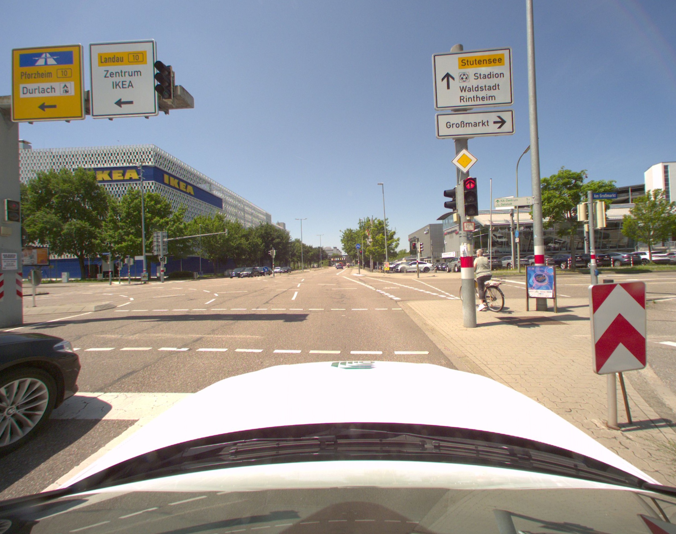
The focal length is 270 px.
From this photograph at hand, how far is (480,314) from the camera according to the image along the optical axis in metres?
6.97

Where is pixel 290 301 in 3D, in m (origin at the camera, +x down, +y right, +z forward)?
(1.30, -1.80, 10.56)

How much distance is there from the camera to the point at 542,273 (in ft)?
63.9

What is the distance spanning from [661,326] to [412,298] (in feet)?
21.0

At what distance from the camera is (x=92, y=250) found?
4675 centimetres

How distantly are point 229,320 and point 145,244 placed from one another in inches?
1786

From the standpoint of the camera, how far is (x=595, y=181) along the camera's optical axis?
18.5m

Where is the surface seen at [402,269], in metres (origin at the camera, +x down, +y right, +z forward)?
(0.30, 7.88, 32.13)

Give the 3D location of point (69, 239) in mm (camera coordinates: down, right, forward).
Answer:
(-4216, -40783, 42759)

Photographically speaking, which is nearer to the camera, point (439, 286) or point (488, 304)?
point (488, 304)

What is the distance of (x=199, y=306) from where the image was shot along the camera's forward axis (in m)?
9.93

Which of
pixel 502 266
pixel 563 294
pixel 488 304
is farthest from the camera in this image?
pixel 502 266

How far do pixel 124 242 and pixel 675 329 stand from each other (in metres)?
60.5

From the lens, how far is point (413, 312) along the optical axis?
306 inches

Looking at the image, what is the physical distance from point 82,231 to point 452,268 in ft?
180

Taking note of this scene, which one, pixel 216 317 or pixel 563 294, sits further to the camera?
pixel 563 294

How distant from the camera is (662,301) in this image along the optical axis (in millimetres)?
7768

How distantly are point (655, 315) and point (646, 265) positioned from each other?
2555 centimetres

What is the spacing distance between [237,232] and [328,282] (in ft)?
144

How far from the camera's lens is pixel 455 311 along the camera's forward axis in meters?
7.42

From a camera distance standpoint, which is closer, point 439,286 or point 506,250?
point 439,286

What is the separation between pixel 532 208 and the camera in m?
20.4

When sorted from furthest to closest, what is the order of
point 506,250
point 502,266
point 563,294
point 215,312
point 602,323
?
point 506,250
point 502,266
point 563,294
point 215,312
point 602,323
